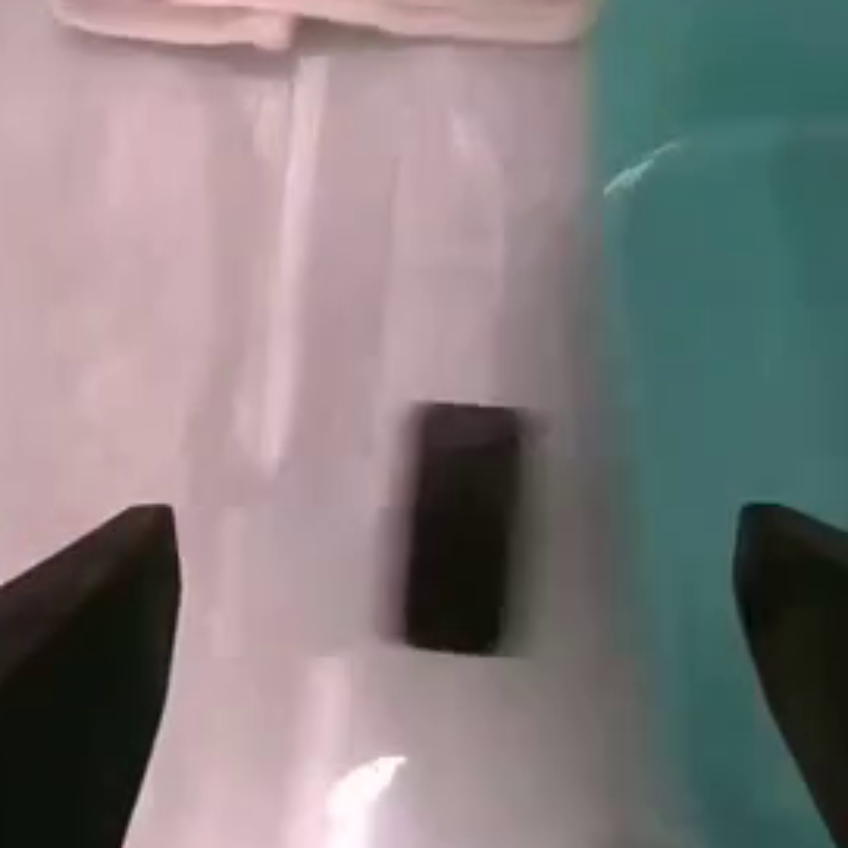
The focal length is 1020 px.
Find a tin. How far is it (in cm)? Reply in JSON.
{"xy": [458, 527], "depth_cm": 31.5}
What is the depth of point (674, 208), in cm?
32.1
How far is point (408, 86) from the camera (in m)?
0.339
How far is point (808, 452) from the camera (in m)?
0.310
